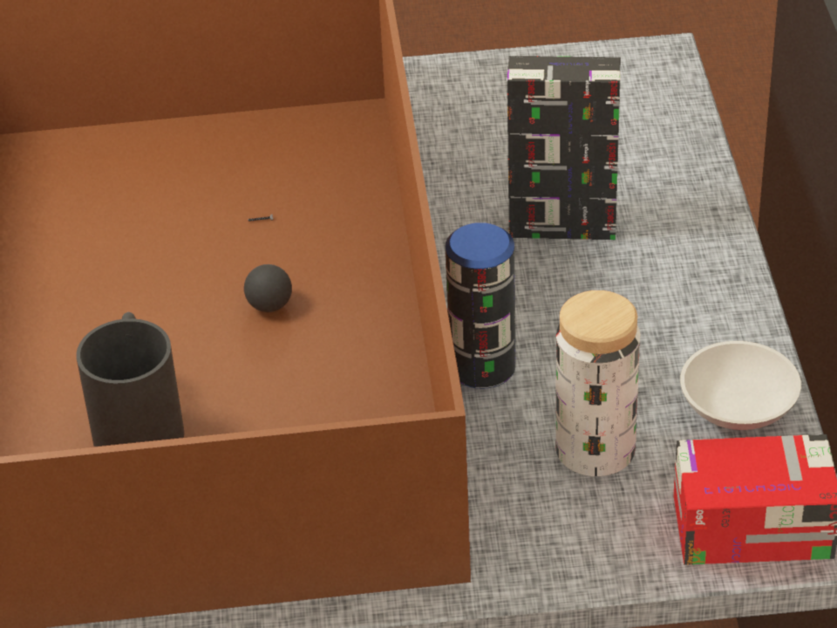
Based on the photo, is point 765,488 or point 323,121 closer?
point 765,488

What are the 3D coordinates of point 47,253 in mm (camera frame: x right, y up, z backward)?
(-319, 52, -1851)

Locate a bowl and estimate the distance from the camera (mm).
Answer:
[740, 385], 1696 mm

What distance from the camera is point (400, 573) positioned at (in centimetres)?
154.6

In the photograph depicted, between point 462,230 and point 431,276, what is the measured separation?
88mm

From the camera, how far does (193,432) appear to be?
168.2cm

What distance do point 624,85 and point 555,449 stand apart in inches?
18.85

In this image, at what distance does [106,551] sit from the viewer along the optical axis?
1.498 metres

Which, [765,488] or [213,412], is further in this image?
[213,412]

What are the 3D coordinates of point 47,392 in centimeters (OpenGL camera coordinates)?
(-29.7, -6.3, -172.1)

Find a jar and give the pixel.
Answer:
[596,383]

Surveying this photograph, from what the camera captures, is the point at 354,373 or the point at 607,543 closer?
the point at 607,543

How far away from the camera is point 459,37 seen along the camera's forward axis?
350.7 centimetres

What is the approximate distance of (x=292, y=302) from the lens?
179.1 cm

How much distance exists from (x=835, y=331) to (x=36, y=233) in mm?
719

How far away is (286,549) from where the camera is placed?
4.975ft

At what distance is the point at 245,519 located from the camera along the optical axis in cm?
149.1

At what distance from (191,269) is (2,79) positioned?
0.276 meters

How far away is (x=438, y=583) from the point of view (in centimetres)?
155.8
